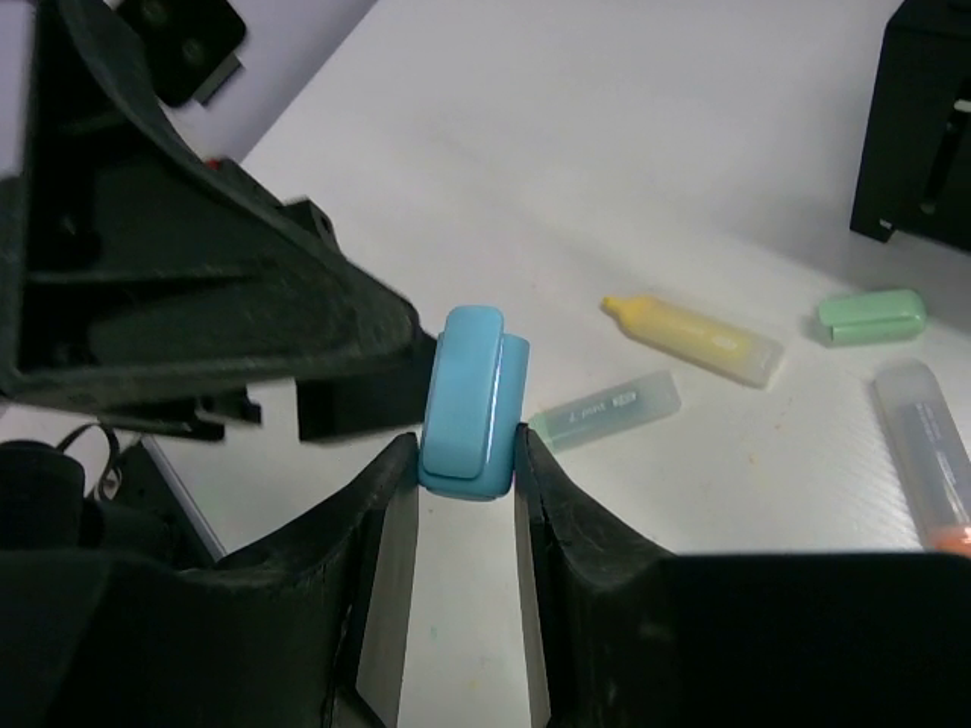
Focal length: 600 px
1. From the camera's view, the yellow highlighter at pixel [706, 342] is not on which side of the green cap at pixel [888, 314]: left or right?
right
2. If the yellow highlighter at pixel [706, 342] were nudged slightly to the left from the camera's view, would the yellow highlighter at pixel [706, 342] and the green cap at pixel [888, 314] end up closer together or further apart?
further apart
